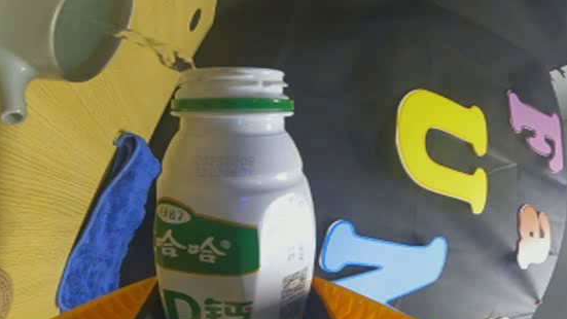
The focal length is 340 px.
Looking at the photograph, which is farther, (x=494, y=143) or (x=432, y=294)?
(x=494, y=143)

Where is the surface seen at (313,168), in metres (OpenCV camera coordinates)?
(0.063, 0.018, 0.697)

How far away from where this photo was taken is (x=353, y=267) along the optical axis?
0.588 meters

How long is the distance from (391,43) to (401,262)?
59.8cm

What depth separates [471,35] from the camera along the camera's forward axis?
0.861 m

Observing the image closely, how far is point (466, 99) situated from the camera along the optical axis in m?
0.850

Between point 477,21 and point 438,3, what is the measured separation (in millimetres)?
169

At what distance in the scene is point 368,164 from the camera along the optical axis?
703 millimetres

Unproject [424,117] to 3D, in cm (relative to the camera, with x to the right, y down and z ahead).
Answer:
(35.6, -12.3, 79.6)

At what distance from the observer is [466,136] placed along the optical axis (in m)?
0.834

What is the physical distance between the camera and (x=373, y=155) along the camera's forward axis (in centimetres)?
72.1

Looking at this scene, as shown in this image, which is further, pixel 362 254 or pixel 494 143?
pixel 494 143

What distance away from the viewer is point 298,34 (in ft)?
2.546

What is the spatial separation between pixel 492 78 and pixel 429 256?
672mm

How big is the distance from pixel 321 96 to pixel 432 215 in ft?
1.265

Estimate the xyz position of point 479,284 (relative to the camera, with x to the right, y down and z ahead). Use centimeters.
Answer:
(44.5, 28.8, 60.8)

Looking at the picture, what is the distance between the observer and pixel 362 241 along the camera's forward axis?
0.607 metres

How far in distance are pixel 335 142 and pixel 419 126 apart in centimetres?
23.1

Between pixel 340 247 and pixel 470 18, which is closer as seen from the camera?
pixel 340 247

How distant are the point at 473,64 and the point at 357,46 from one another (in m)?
0.394

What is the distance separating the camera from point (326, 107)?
765 millimetres
